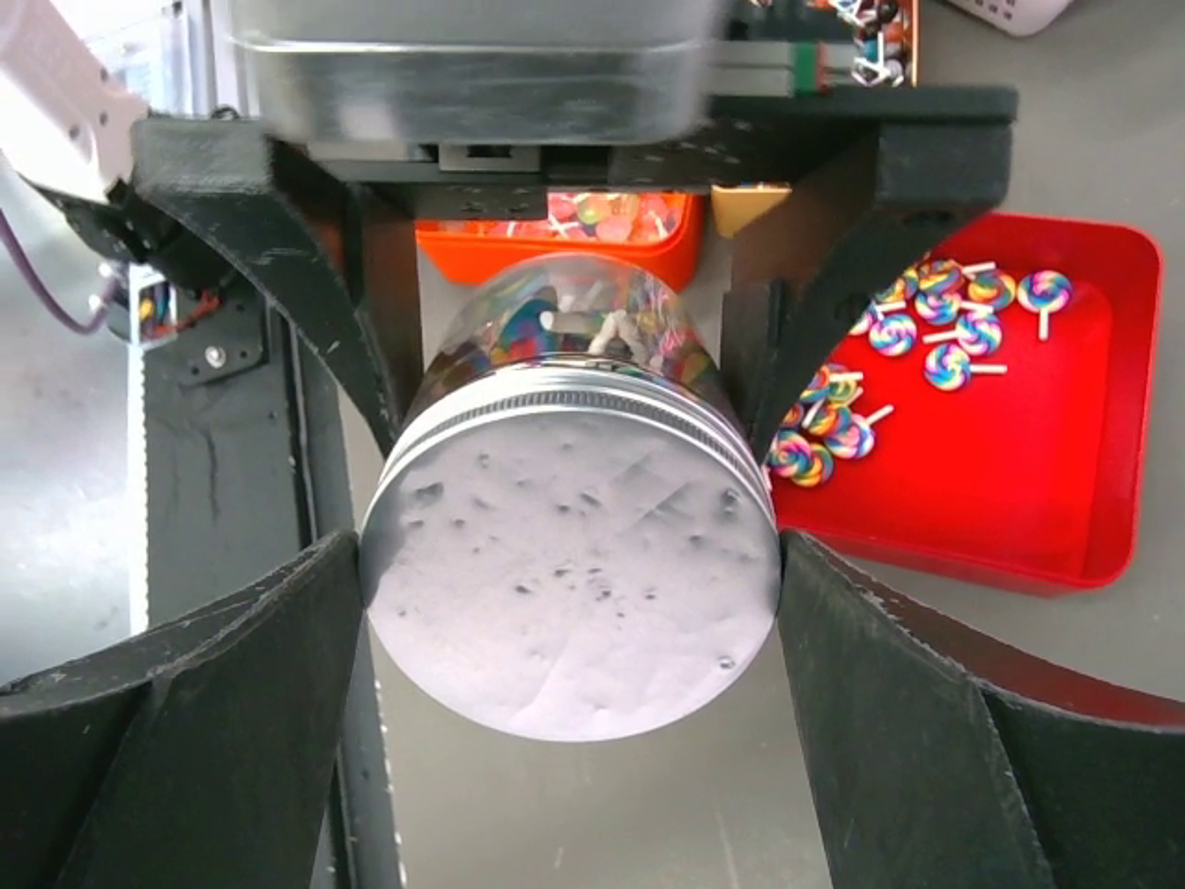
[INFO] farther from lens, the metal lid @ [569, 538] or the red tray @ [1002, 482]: the red tray
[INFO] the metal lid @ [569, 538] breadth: 7.9 cm
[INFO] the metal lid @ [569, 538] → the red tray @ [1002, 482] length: 34.1 cm
